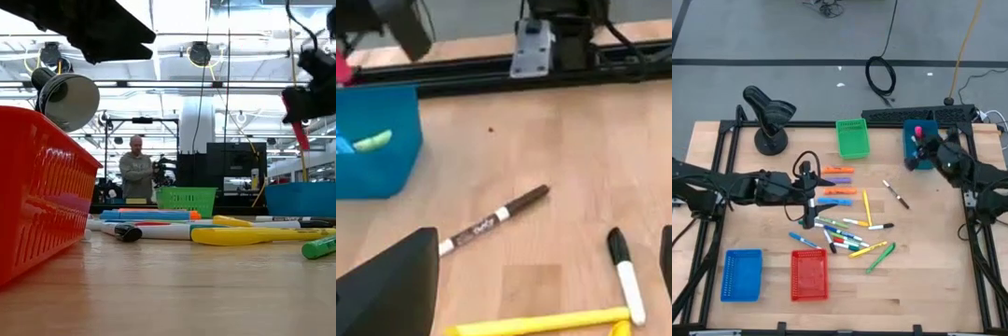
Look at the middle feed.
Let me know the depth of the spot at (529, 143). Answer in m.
0.504 m
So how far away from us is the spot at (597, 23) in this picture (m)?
0.544 m
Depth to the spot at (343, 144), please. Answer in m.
0.520 m
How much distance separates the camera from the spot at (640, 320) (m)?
0.318 m
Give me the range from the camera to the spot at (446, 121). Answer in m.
0.566 m
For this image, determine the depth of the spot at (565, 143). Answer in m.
0.495 m
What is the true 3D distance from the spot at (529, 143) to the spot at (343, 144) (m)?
0.215 m
